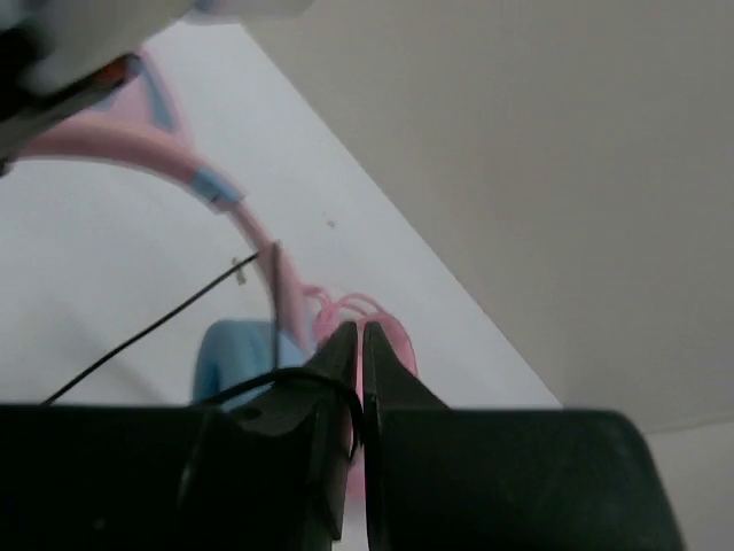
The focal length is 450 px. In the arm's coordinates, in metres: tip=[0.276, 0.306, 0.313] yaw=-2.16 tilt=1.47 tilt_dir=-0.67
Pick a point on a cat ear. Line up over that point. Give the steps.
Cat ear: pixel (143, 102)
Spot straight below the gripper: (128, 460)
Gap right in the picture ≈ -0.084 m, after correcting for the viewing angle (in raw pixels, the point is right of the landing spot)
Gap up in the picture ≈ 0.102 m
Picture right, in the arm's axes = (cos(yaw), sin(yaw)) = (cos(-2.16), sin(-2.16)) = (-0.556, -0.831)
Picture up, in the arm's axes = (-sin(yaw), cos(yaw)) = (0.831, -0.556)
Move = gap right * picture right + gap up * picture up = -0.084 * (-0.556, -0.831) + 0.102 * (0.831, -0.556) = (0.131, 0.013) m
Target = tip + move = (0.276, 0.306) + (0.131, 0.013) = (0.407, 0.319) m
Distance to move = sqrt(0.131^2 + 0.013^2) = 0.132 m
Already lined up (within 0.02 m)? 0.132 >= 0.02, so no
